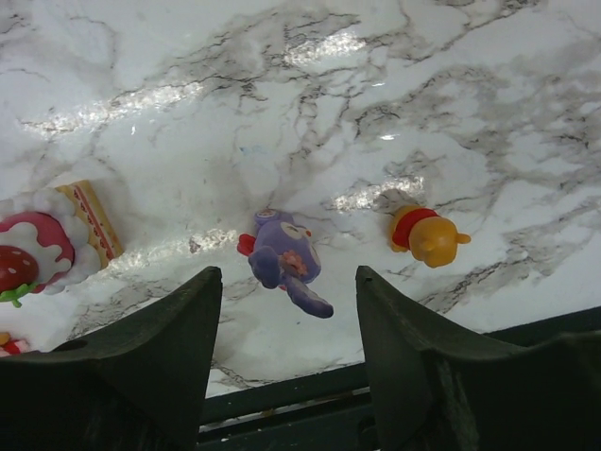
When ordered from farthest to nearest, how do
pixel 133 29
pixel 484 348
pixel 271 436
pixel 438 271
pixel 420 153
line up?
1. pixel 271 436
2. pixel 438 271
3. pixel 420 153
4. pixel 133 29
5. pixel 484 348

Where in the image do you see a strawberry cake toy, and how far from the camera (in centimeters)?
(36, 249), 16.1 centimeters

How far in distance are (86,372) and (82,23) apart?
194mm

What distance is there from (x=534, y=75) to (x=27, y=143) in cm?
28.1

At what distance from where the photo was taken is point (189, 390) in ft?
0.344

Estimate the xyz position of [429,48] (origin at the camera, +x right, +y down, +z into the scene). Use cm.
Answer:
(6.9, -9.4, 19.7)

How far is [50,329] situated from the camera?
0.763ft

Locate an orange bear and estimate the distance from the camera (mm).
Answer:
(428, 236), 184 mm

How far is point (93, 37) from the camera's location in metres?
0.187

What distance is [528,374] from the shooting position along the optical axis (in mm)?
41

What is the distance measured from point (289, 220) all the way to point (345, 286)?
5.8cm

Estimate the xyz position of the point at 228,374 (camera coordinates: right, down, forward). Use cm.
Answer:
(-4.9, 10.1, 24.9)

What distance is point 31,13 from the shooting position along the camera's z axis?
0.182m

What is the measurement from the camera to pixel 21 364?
0.043 m

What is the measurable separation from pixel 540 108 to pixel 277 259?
0.575ft

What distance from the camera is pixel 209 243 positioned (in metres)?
0.222

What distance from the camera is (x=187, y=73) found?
194 millimetres

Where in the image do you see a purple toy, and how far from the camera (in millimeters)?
(283,260), 161 millimeters

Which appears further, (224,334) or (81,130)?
(224,334)

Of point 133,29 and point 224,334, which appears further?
point 224,334
